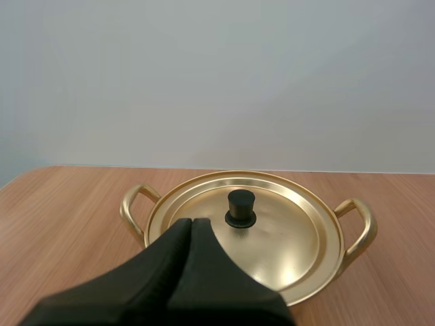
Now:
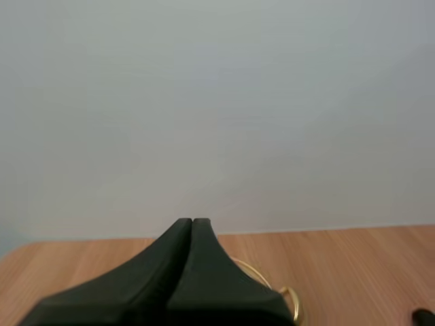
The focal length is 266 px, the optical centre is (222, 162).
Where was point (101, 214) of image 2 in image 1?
[122, 135]
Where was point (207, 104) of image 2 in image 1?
out of view
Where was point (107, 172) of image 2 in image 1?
[130, 80]
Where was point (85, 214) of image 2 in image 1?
[104, 134]
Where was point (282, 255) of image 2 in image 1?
[329, 193]
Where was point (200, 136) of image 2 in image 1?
[240, 35]
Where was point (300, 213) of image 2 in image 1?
[353, 151]
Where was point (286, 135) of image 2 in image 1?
[348, 39]
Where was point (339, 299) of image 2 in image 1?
[406, 241]
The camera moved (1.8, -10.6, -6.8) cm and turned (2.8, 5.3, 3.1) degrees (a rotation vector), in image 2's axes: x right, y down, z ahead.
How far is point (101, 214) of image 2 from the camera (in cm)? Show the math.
In image 1: (122, 135)
Lens distortion: small
Without the rotation = (122, 135) rotated by (-2.8, -5.3, -3.1) degrees = (92, 154)
Disparity in y = 154 − 214 = -60 px
Pixels from centre = 154 − 162 = -8 px
Depth = (focal length × move down − pixels from centre × move ahead) / disparity = (266 × (-10.6) − (-8) × (-6.8)) / (-60) = (-2819.6 − 54.4) / (-60) = -2874 / (-60) = 47.9 cm
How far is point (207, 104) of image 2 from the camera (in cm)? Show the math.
In image 1: out of view, so can't triangulate
Estimated depth ≈ 38.6 cm
